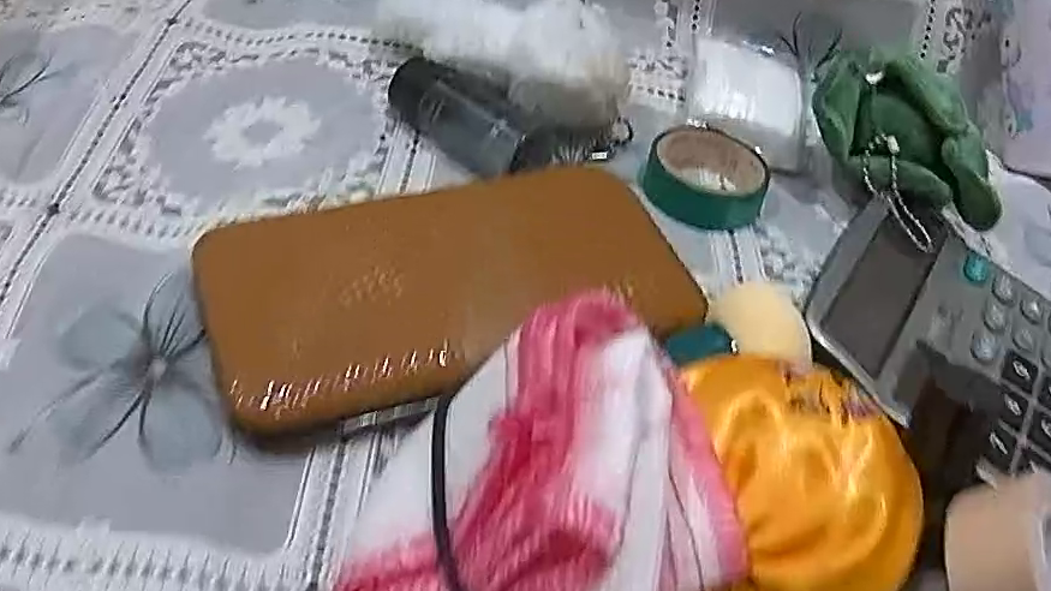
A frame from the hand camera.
### Looking at this photo's reflection in a mirror, which side of the picture is the beige tape roll @ [1011, 544] on, right or left?
left

### Which side of the beige tape roll @ [1011, 544] needs a block so the green tape roll @ [704, 180] can't slide sideways into it, left or right, from the camera's view?
left

